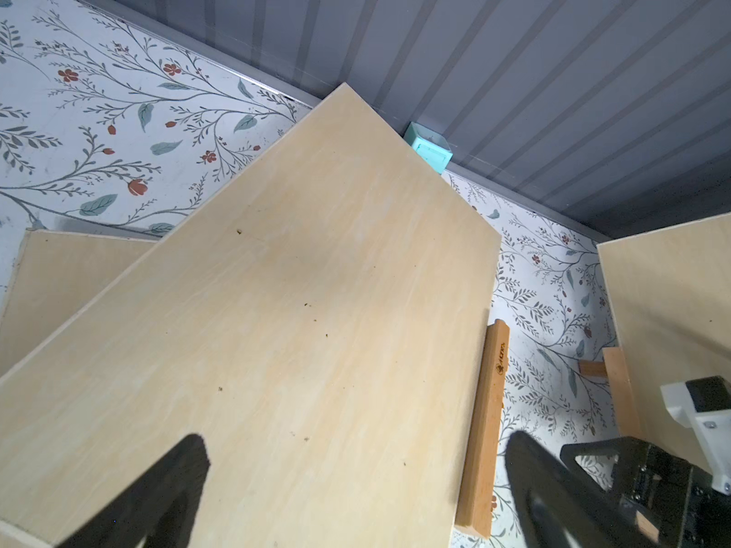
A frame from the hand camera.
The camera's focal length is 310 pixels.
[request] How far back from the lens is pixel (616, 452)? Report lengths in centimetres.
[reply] 27.7 cm
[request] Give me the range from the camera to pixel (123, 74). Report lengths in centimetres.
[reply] 30.9 cm
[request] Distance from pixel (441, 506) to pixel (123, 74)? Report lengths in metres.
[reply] 0.482 m
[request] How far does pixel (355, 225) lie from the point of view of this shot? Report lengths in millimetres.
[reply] 294 mm
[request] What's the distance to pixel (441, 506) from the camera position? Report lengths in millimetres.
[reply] 239 mm
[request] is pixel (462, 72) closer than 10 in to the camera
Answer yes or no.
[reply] no
